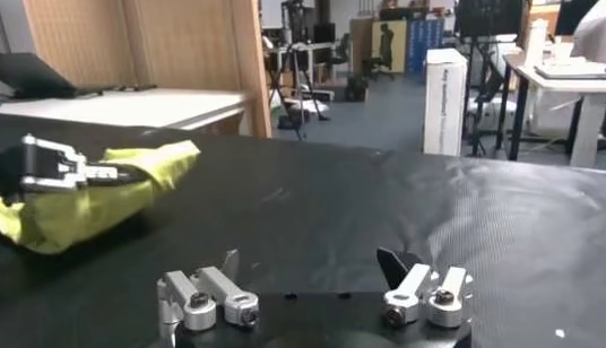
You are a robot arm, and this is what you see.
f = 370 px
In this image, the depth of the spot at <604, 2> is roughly 2.29 m.
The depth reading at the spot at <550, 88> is 1.18 m.
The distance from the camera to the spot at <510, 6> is 1.89 m.
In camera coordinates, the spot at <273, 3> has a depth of 6.06 m.
